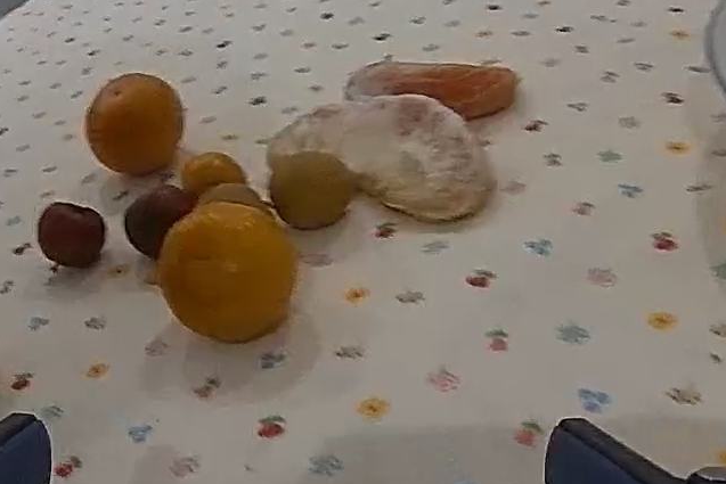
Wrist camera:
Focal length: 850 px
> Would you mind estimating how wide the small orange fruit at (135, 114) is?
0.039 metres
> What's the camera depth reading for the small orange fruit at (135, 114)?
0.327 metres
